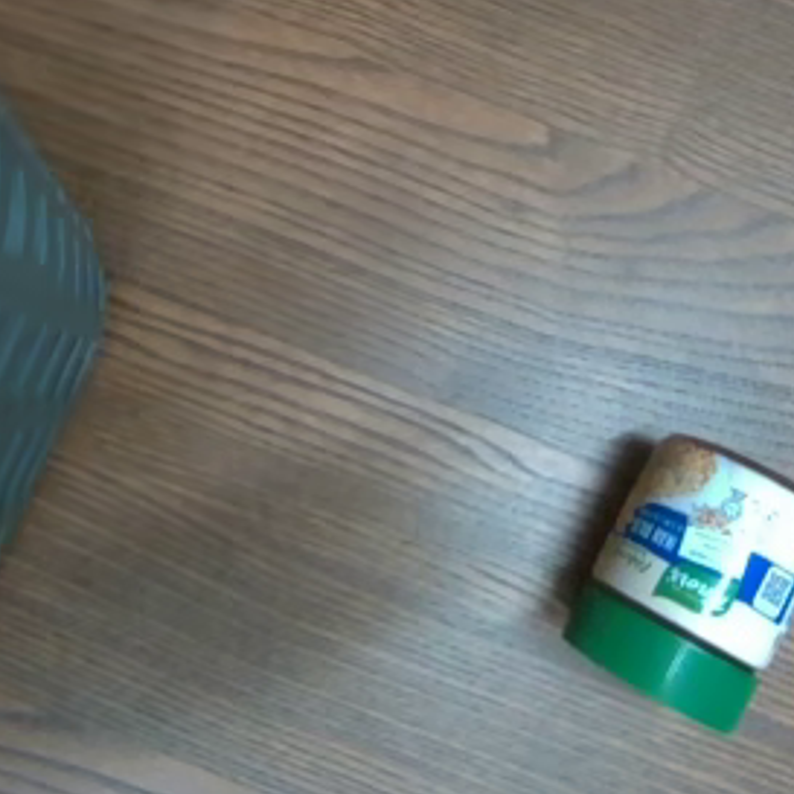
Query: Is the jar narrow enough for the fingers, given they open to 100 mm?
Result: Yes
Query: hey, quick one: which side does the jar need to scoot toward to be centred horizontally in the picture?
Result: Left
